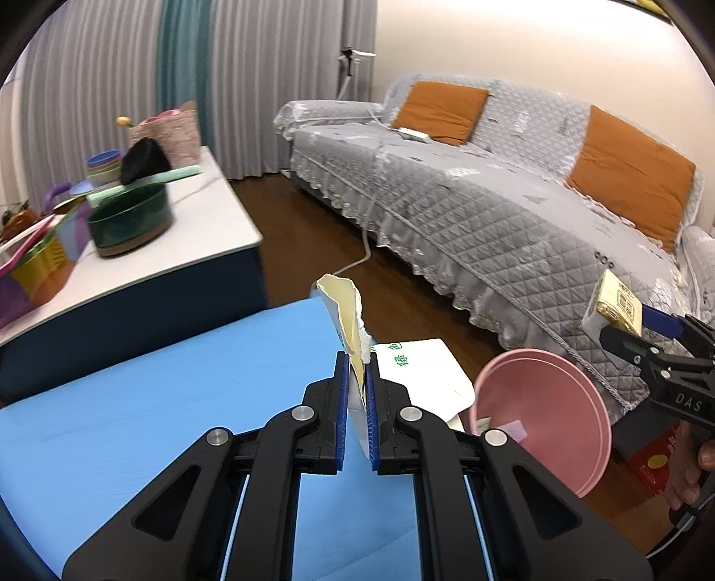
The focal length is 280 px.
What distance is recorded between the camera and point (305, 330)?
328 mm

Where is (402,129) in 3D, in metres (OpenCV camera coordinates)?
(0.216, -0.785, 1.160)

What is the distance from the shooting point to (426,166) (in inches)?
27.57

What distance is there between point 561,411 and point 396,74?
222.2 cm

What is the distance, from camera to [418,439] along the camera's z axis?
6.6 centimetres

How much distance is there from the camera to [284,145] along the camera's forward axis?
6.186 feet

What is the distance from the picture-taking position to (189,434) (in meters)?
0.204

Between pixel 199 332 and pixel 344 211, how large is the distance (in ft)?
2.997

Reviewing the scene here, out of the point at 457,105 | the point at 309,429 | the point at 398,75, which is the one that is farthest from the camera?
the point at 398,75

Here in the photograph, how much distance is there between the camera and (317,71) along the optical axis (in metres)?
1.643

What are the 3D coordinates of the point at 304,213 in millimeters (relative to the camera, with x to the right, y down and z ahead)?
(-282, -408, 1388)

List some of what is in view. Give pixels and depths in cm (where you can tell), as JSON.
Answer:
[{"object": "blue table", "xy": [134, 424]}, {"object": "tissue pack", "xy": [614, 304]}, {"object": "bin", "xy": [549, 415], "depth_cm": 36.1}, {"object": "flattened cream paper carton", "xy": [346, 313], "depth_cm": 13.3}]

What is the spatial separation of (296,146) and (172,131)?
37.49 inches

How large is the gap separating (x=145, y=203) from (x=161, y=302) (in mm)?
133

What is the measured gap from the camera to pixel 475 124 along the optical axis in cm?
110.3

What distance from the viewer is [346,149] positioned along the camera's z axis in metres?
0.991

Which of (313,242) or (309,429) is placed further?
(313,242)

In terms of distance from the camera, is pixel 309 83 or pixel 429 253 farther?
pixel 309 83
